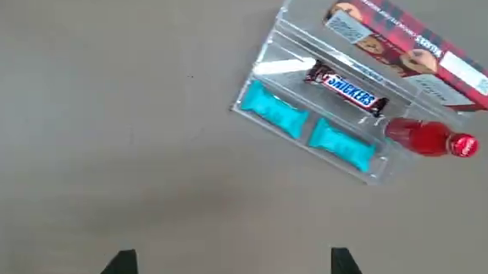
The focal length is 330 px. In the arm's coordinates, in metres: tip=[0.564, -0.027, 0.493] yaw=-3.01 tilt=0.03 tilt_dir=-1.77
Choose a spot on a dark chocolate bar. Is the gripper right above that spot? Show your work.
Dark chocolate bar: at (347, 89)
Where the gripper would land: (249, 140)
Gap right in the image ~ 0.163 m
Gap up in the image ~ 0.094 m
Image right, in the arm's axes = (cos(yaw), sin(yaw)) = (cos(-3.01), sin(-3.01)) = (-0.991, -0.131)
Image up, in the arm's axes = (-sin(yaw), cos(yaw)) = (0.131, -0.991)
Move = gap right * image right + gap up * image up = 0.163 * (-0.991, -0.131) + 0.094 * (0.131, -0.991) = (-0.149, -0.115) m
New position = tip + move = (0.564, -0.027) + (-0.149, -0.115) = (0.415, -0.142) m
Distance to move = sqrt((-0.149)**2 + (-0.115)**2) = 0.188 m
Lined up (within 0.02 m)? 0.188 >= 0.02, so no
